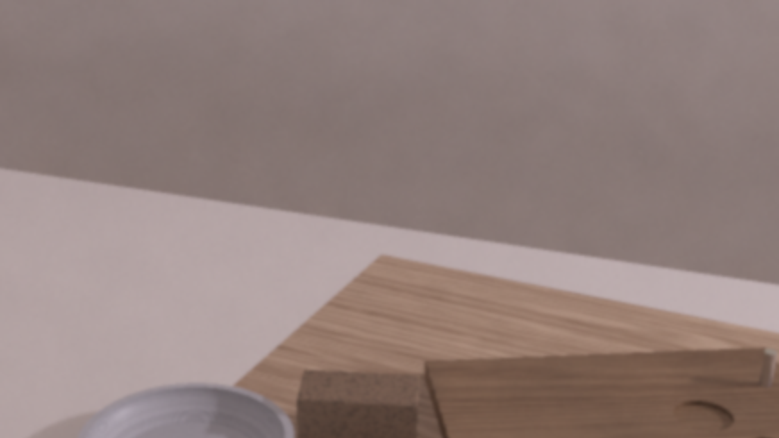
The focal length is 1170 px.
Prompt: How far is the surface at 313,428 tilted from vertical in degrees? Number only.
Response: 0

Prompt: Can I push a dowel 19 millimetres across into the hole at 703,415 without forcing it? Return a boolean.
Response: true

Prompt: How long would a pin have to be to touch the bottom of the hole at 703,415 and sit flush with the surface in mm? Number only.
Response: 3

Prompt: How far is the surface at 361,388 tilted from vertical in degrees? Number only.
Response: 90

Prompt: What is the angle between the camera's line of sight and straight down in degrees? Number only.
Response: 68

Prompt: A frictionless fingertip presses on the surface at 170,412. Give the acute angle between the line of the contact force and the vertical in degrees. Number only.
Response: 40

